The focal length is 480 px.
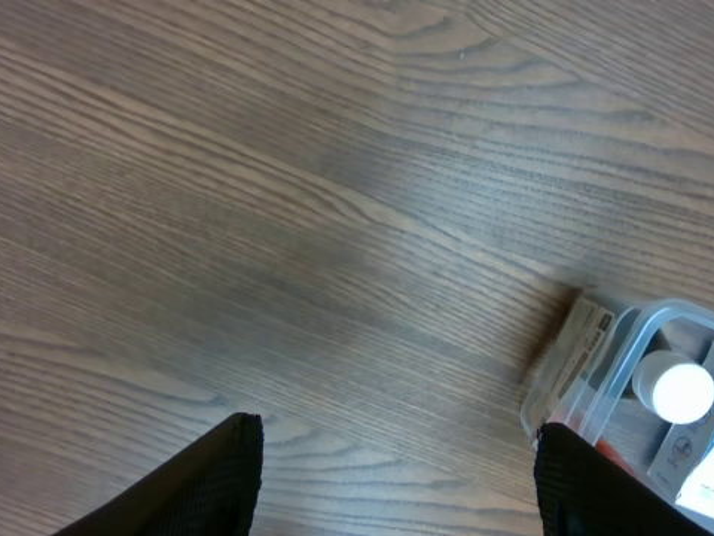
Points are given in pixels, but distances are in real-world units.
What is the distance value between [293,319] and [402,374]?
3.24 inches

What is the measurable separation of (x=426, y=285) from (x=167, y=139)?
0.614ft

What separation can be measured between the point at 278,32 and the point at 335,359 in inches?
8.27

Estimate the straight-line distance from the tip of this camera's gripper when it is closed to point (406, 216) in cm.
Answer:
23.0

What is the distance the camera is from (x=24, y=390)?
1.106 feet

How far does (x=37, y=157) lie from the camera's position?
0.313 m

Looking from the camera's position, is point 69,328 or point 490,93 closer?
point 490,93

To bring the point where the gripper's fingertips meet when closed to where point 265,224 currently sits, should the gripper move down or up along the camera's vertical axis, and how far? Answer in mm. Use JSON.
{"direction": "up", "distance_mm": 62}

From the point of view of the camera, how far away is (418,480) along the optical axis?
34.1 cm

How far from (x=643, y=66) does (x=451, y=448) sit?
0.939ft

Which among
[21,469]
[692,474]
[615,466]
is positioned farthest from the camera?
[21,469]

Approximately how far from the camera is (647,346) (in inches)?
9.06

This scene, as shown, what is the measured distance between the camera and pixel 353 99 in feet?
0.993

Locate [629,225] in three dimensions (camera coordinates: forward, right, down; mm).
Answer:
(310, 184, -29)

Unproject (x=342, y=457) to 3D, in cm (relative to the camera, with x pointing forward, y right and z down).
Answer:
(34.0, -0.9, 13.3)

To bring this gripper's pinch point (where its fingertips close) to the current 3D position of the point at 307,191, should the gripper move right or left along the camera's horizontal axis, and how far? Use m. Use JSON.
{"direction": "left", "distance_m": 0.038}

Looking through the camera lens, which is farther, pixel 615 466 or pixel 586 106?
pixel 586 106

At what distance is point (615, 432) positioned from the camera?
1.093 ft

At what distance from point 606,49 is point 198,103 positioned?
0.258 meters

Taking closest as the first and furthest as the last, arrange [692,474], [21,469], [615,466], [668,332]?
[615,466]
[692,474]
[668,332]
[21,469]

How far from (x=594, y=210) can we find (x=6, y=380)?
40.5 centimetres

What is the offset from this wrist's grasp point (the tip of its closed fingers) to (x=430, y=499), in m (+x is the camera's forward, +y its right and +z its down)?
(0.248, 0.046, 0.133)

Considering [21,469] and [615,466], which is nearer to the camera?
[615,466]

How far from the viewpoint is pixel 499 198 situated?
0.310 meters

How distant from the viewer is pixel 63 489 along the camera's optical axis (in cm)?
34.7

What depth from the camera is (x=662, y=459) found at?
0.317 metres

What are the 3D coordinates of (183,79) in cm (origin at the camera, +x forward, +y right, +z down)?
(30.4, -10.5, -11.5)
